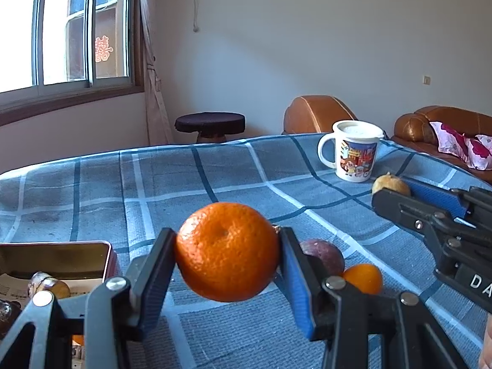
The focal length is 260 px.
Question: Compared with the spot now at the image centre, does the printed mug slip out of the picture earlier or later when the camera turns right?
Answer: later

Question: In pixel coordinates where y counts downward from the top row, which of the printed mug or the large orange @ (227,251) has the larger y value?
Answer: the large orange

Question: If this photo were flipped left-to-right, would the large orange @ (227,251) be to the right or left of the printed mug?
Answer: right

